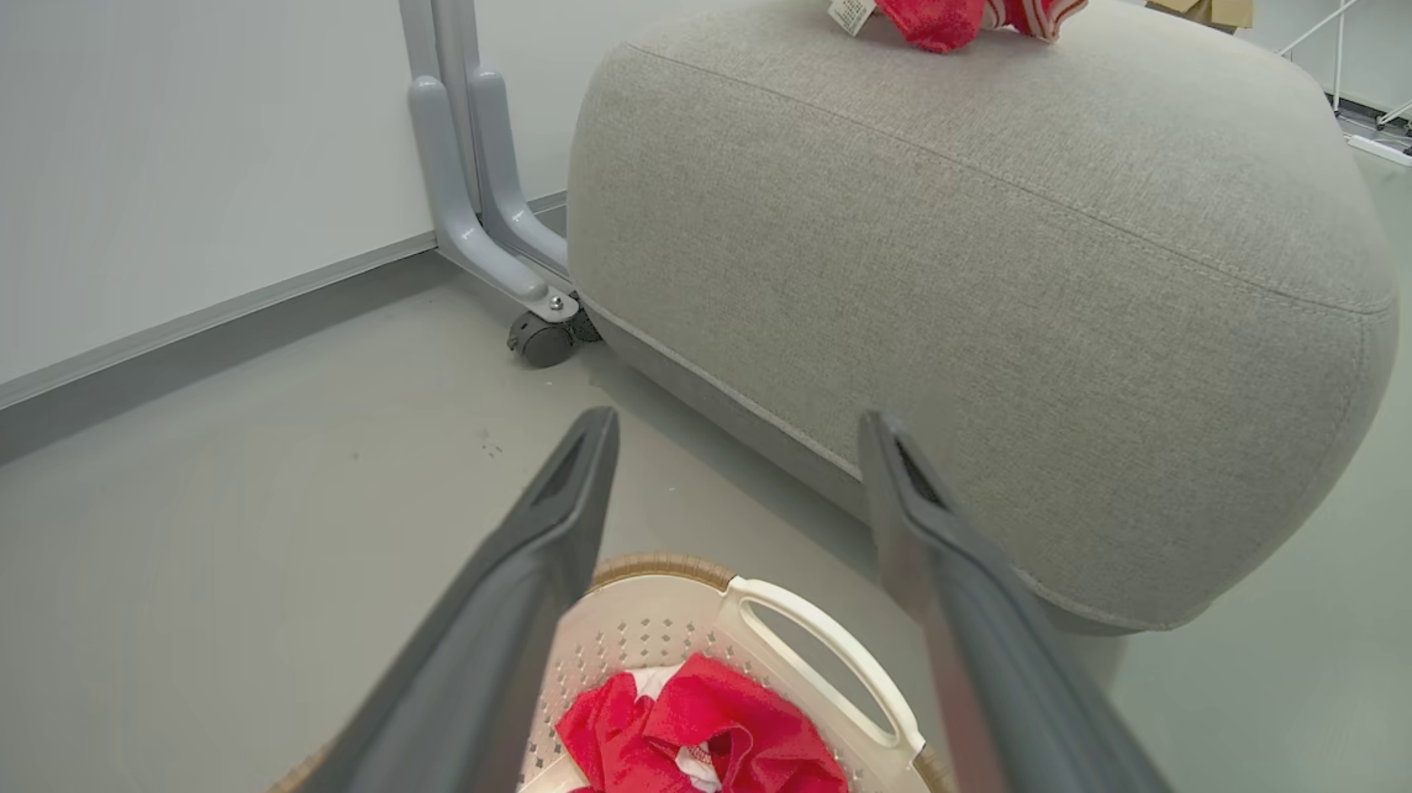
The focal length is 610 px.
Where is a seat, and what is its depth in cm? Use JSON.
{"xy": [980, 254], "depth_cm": 32.1}
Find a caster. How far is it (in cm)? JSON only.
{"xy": [541, 337], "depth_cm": 61.6}
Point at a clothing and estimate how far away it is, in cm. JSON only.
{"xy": [694, 775], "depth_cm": 31.8}
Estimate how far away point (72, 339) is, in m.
0.45
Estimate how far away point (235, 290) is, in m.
0.53
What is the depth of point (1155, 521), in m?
0.32
